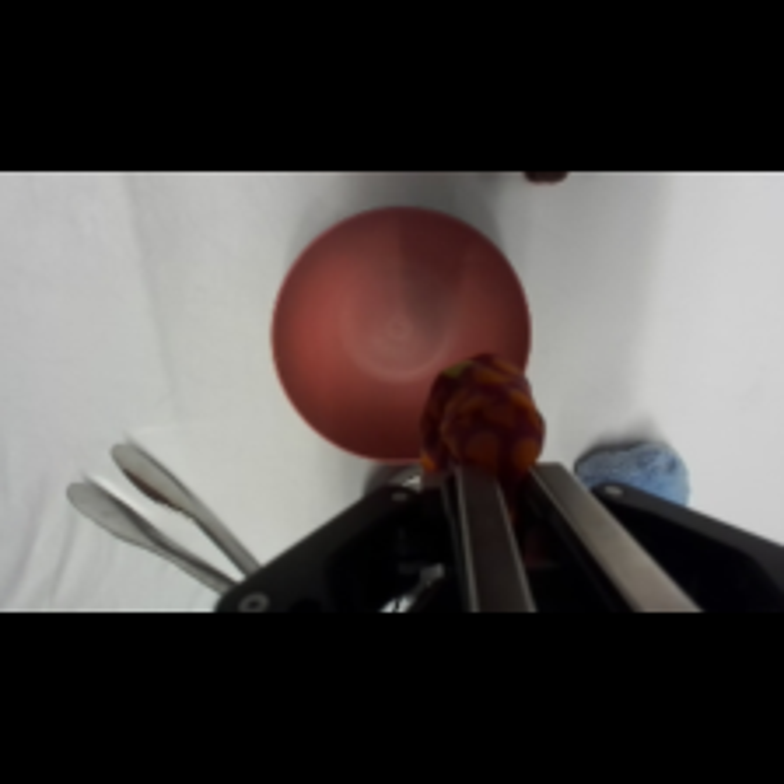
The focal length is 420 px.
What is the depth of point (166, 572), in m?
0.419
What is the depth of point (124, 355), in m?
0.344
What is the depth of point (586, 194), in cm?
30.4
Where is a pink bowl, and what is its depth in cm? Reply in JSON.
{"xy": [383, 302], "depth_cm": 32.8}
